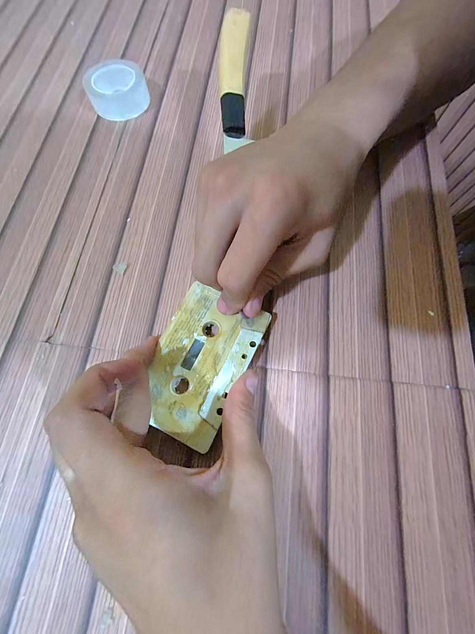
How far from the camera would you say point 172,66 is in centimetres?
28.3

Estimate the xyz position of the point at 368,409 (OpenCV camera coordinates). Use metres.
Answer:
(0.087, 0.062, 0.174)

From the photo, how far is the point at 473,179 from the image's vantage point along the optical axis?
0.70 metres

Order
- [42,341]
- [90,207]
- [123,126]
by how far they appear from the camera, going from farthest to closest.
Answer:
[123,126] > [90,207] > [42,341]

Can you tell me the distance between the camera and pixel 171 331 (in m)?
0.18

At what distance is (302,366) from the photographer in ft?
0.60

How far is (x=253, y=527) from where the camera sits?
0.375ft

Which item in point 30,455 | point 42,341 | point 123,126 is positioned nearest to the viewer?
point 30,455

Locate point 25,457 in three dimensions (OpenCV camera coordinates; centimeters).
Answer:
(-13.7, 9.1, 16.9)

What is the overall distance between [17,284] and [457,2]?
40.8cm

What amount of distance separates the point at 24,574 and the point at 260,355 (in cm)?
18.7

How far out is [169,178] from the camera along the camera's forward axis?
23.9cm

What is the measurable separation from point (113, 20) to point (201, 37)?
12.7 cm

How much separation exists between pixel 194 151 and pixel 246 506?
279 mm

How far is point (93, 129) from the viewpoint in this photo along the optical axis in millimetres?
260

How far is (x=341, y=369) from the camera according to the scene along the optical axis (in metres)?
0.18

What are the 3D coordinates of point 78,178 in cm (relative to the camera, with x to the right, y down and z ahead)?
(-14.6, -12.8, 24.0)

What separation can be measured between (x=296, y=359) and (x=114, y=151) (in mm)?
255

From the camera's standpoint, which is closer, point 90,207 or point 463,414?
point 463,414

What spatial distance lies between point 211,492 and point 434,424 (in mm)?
148

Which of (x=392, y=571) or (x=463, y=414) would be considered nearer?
(x=392, y=571)

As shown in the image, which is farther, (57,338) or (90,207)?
(90,207)

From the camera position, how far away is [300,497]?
15.8 cm
